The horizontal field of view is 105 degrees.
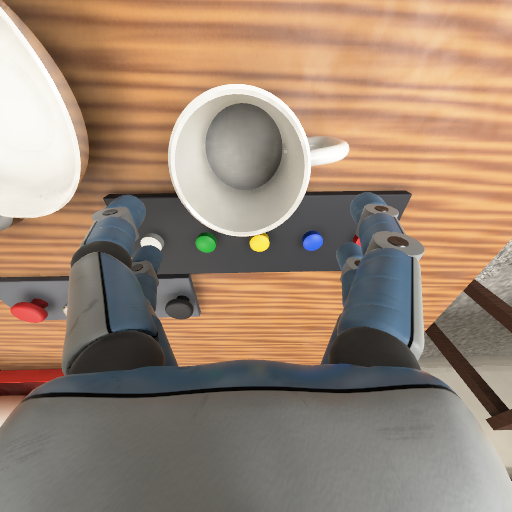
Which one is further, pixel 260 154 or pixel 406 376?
pixel 260 154

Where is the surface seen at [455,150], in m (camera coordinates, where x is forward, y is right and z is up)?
(0.212, 0.219, 0.116)

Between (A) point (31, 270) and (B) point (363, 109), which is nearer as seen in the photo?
(B) point (363, 109)

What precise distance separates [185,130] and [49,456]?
0.464 ft

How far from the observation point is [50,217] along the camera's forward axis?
0.813 ft

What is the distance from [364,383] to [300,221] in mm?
224

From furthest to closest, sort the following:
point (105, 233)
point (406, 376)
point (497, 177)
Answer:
point (497, 177) → point (105, 233) → point (406, 376)

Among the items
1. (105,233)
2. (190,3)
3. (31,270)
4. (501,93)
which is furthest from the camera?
(31,270)

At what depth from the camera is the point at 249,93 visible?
0.102 meters

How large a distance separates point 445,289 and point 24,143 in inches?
24.37

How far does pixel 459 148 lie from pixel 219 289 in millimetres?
357

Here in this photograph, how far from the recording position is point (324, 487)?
0.072ft

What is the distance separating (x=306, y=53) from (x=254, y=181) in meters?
0.113

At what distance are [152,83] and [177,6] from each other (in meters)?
0.055

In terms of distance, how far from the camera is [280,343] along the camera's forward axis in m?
0.450

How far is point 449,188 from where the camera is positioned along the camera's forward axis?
0.237 metres

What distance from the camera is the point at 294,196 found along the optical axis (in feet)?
0.469

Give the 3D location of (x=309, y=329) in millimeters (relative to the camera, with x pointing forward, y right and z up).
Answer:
(418, 116, -159)

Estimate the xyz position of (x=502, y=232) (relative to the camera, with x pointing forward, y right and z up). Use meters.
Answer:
(0.278, 0.355, 0.034)

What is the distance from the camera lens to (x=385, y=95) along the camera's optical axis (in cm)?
18.2

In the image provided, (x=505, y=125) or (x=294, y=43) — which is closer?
(x=294, y=43)

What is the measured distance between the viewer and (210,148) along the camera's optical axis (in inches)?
7.87

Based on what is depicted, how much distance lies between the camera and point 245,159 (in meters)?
0.207
